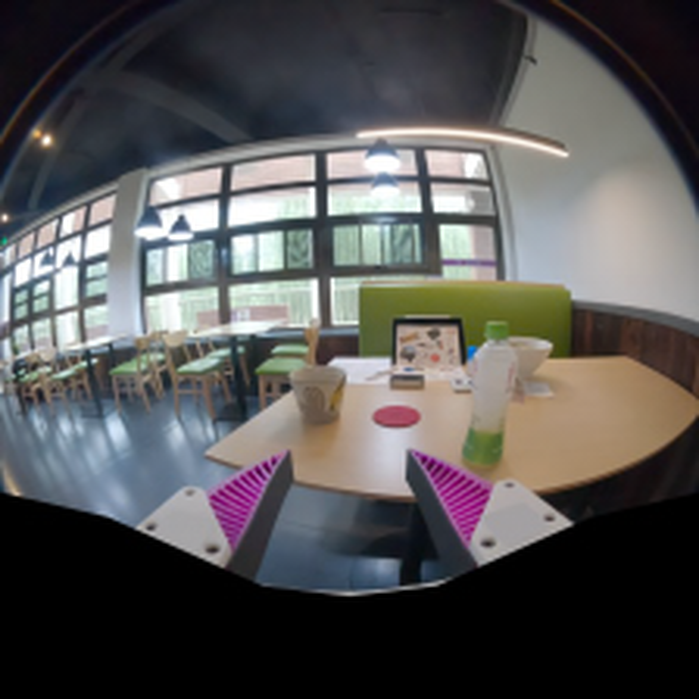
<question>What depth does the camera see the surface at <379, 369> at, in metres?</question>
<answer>~0.84 metres</answer>
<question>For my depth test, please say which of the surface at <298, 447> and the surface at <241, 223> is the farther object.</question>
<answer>the surface at <241, 223></answer>
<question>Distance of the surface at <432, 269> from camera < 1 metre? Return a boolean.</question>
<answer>false</answer>
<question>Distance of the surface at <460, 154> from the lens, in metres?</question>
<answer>~2.72 metres</answer>
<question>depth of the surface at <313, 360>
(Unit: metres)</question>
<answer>~2.19 metres</answer>
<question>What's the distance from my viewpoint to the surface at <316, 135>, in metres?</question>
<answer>~2.62 metres</answer>
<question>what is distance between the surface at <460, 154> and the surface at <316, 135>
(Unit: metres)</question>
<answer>~1.89 metres</answer>
